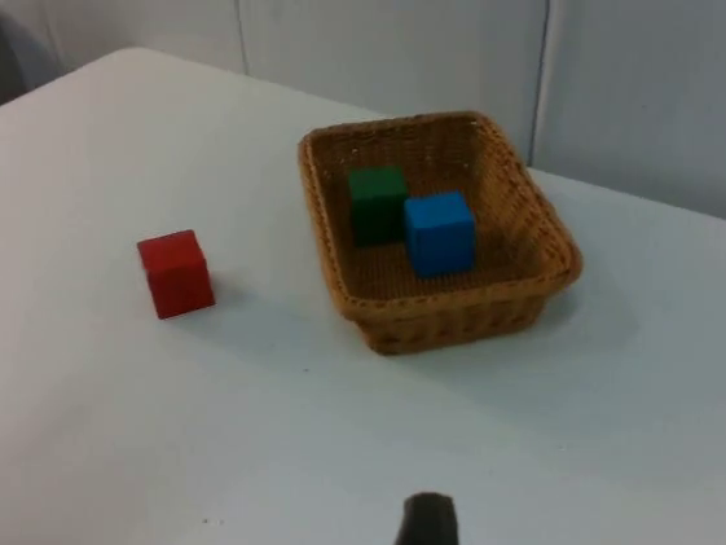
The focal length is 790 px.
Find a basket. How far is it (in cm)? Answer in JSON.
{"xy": [458, 317], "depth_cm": 59.6}
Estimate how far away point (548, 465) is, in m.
0.540
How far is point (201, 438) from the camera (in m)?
0.568
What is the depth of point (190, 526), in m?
0.512
